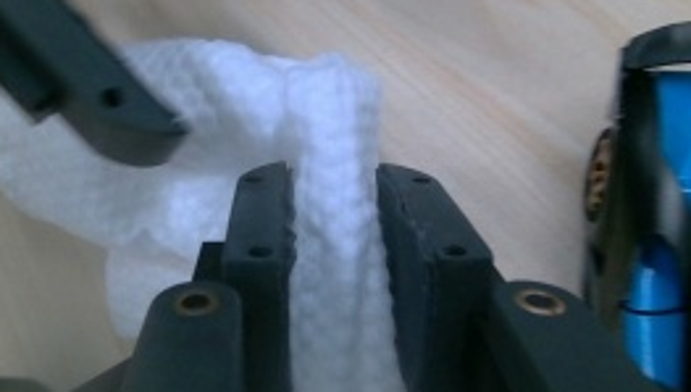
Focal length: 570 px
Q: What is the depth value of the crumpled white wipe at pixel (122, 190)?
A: ~11.1 cm
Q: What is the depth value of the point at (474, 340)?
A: ~6.7 cm
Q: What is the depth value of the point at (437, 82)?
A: ~16.7 cm
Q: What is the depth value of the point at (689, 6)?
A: ~17.3 cm
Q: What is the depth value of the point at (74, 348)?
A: ~13.5 cm
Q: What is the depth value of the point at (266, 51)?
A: ~17.9 cm
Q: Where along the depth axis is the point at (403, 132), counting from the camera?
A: ~15.9 cm
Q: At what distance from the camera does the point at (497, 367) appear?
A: ~6.4 cm
